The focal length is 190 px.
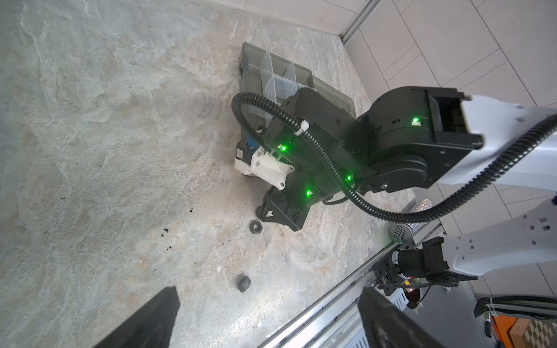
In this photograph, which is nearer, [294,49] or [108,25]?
[108,25]

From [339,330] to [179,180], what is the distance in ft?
1.340

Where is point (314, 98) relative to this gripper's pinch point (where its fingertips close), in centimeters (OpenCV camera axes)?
(4.5, -13.1, 9.8)

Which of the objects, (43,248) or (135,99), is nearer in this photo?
(43,248)

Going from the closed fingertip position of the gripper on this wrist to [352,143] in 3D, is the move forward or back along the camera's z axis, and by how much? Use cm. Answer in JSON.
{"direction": "forward", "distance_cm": 10.4}

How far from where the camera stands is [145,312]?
7.3cm

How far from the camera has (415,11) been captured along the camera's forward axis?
640 millimetres

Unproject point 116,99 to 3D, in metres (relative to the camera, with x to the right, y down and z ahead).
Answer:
(-0.260, -0.138, 0.331)

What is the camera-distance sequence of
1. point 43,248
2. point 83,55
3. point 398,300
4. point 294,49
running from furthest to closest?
1. point 294,49
2. point 398,300
3. point 83,55
4. point 43,248

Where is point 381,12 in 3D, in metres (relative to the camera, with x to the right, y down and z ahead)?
(0.415, -0.597, 0.717)

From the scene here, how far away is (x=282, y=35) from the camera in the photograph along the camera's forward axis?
1.993 ft

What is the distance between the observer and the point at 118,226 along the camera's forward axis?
0.919 ft

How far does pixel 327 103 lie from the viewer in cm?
19.6

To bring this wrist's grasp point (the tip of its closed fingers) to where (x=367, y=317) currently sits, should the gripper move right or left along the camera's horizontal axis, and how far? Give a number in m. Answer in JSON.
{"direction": "right", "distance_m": 0.044}

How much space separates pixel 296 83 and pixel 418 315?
63.0cm

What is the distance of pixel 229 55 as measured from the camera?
48.1 centimetres

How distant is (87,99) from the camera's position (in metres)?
0.311

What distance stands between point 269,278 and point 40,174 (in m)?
0.365

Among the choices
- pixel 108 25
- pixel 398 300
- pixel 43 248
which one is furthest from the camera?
pixel 398 300

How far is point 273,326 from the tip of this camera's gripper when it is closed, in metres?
0.297

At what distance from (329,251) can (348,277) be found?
0.073m

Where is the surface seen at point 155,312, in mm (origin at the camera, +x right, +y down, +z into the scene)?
(-43, 45, 74)

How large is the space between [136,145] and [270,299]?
336 mm

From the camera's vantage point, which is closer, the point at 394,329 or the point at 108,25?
the point at 394,329

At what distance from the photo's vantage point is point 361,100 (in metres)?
0.705

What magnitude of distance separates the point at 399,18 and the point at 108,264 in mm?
1017

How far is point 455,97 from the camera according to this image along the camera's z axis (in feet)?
0.577
